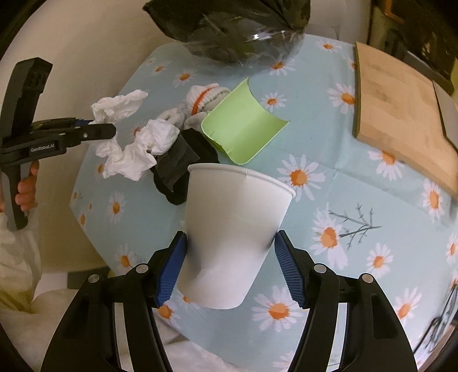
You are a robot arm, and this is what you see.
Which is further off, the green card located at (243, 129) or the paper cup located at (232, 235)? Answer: the green card
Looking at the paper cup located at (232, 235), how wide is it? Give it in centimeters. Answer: 5.4 cm wide.
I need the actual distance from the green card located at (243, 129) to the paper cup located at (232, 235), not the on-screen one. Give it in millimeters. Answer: The distance is about 146 mm.
